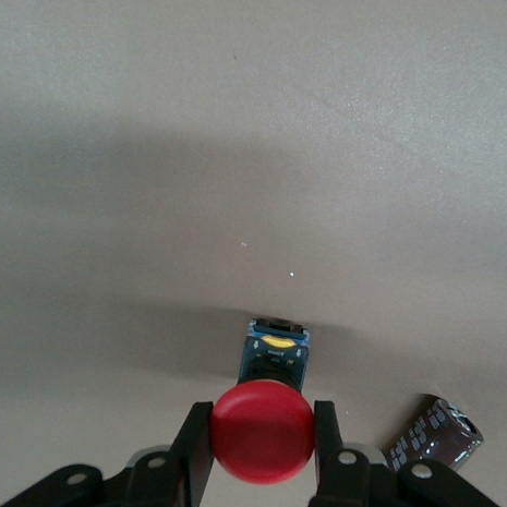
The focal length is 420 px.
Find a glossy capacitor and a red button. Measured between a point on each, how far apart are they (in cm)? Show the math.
Glossy capacitor: at (434, 432), depth ≈ 21.8 cm
Red button: at (263, 431), depth ≈ 14.6 cm
Difference in the image plane ≈ 8.9 cm
Depth difference = 21.8 - 14.6 = 7.2 cm
Distance = sqrt(difference in the image plane^2 + depth difference^2) = sqrt(8.9^2 + 7.2^2) = 11.4 cm
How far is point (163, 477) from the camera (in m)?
0.11
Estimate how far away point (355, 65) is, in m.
0.19
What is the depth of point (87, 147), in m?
0.19
